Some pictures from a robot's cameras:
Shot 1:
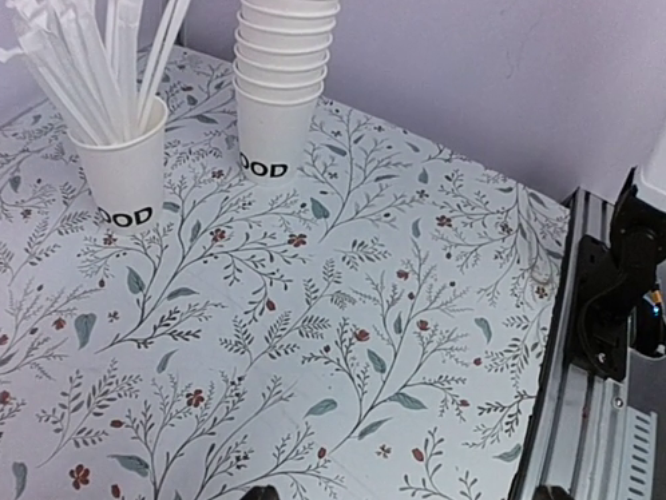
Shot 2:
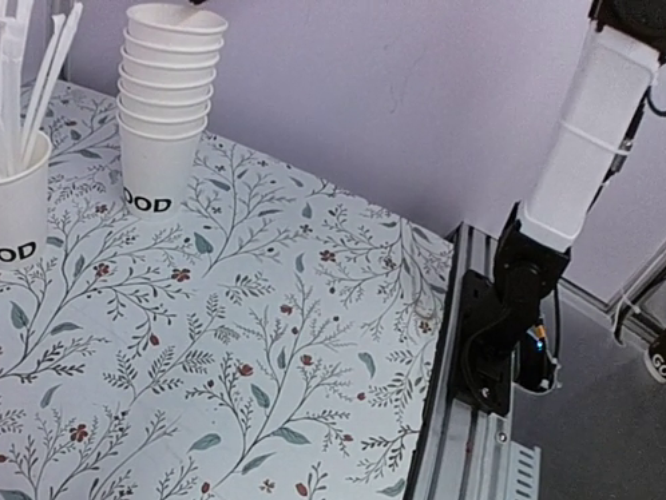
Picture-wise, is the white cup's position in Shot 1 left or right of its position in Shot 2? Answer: right
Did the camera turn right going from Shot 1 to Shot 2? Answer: yes
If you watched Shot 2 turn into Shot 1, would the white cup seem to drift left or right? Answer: right
